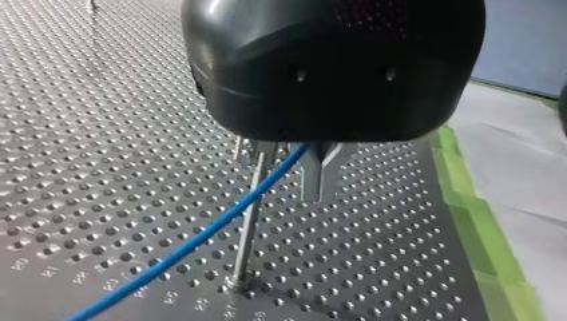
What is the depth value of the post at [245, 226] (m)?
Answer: about 0.26 meters
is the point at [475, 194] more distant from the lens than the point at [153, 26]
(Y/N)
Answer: N
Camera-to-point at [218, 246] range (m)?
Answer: about 0.31 meters
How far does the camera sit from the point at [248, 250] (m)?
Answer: about 0.27 meters
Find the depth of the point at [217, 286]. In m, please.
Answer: about 0.28 meters
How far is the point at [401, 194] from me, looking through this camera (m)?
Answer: about 0.43 meters
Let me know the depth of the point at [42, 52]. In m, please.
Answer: about 0.51 meters
